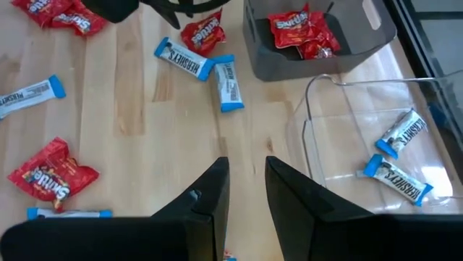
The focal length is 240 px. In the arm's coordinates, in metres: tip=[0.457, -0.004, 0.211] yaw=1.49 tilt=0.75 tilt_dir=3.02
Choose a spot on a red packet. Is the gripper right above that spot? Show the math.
Red packet: pixel (51, 177)
Where the gripper would land: (232, 205)
Offset right in the image ≈ -0.222 m
Offset up in the image ≈ 0.027 m
Image right, in the arm's axes = (cos(yaw), sin(yaw)) = (cos(1.49), sin(1.49)) = (0.081, 0.997)
Image up, in the arm's axes = (-sin(yaw), cos(yaw)) = (-0.997, 0.081)
Move = offset right × image right + offset up × image up = -0.222 × (0.081, 0.997) + 0.027 × (-0.997, 0.081) = (-0.045, -0.219) m
Target = tip + move = (0.457, -0.004) + (-0.045, -0.219) = (0.412, -0.223) m
Length of the move = √((-0.045)² + (-0.219)²) = 0.224 m
Lined up (within 0.02 m)? 0.224 ≥ 0.02, so no
